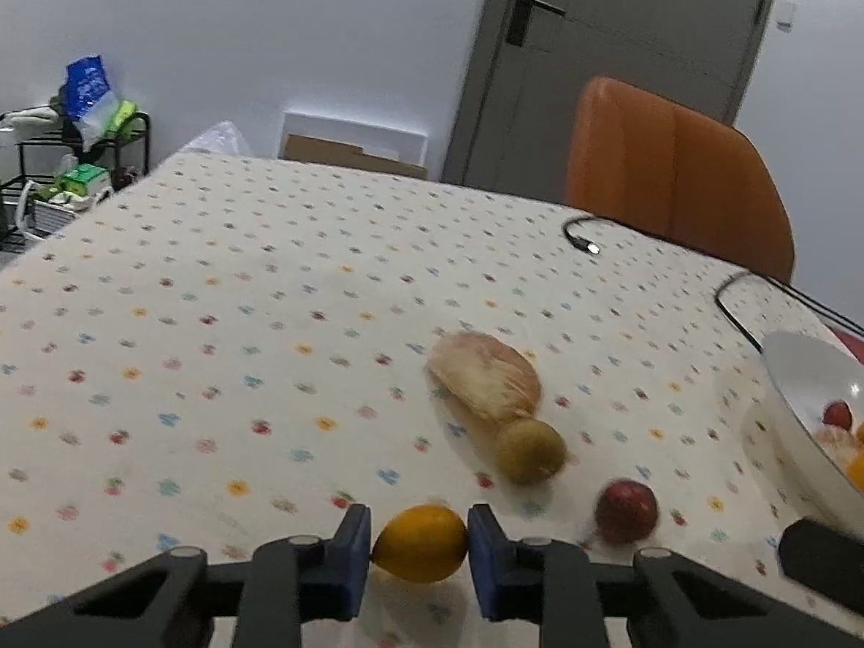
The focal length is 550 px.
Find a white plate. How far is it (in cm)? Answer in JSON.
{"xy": [811, 373], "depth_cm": 31.0}
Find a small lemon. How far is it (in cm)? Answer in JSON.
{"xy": [421, 545], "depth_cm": 13.0}
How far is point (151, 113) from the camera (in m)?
1.448
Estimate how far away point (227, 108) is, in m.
1.457
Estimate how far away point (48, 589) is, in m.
0.128
